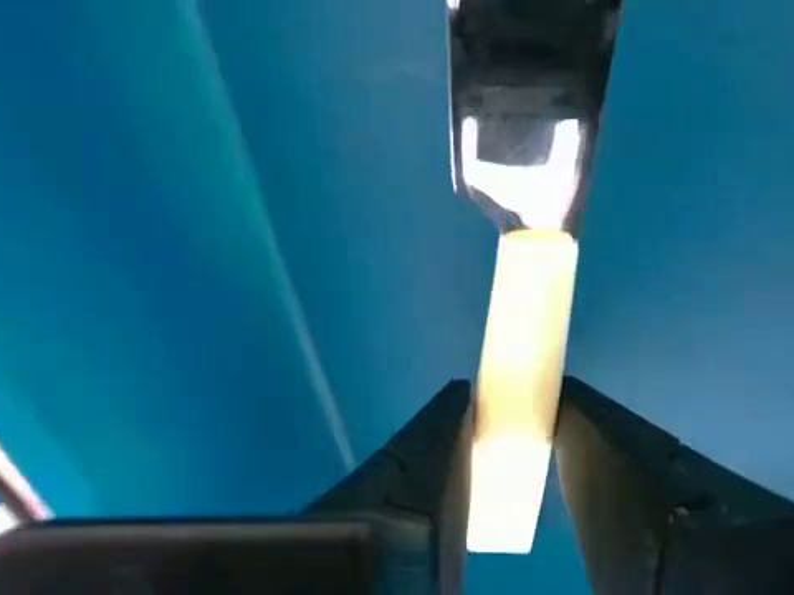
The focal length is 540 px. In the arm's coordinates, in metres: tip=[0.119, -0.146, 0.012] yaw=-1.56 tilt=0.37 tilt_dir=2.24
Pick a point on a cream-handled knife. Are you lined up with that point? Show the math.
Cream-handled knife: pixel (520, 314)
Where the gripper would land: (507, 396)
Offset right in the image ≈ 0.002 m
Offset up in the image ≈ 0.022 m
Image right, in the arm's axes = (cos(yaw), sin(yaw)) = (cos(-1.56), sin(-1.56)) = (0.011, -1.000)
Image up, in the arm's axes = (-sin(yaw), cos(yaw)) = (1.000, 0.011)
Move = offset right × image right + offset up × image up = 0.002 × (0.011, -1.000) + 0.022 × (1.000, 0.011) = (0.022, -0.002) m
Goal = tip + move = (0.119, -0.146) + (0.022, -0.002) = (0.141, -0.148) m
Distance to move = √(0.022² + (-0.002)²) = 0.022 m
Lined up (within 0.02 m)? 0.022 ≥ 0.02, so no
